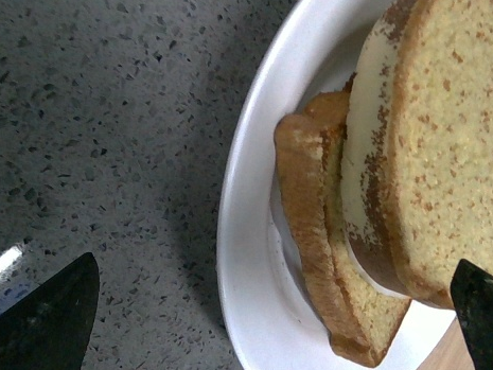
### What's the lateral misalignment of the plate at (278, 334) relative to the jaws (mm)?
Right: 5 millimeters

### The plate: how far in front of the fingers, along the direction the hand points (mm)?
About 24 millimeters

### How far above or below the gripper's pointing line does the plate sit in the in-hand camera (mm)?
Down: 49 millimeters

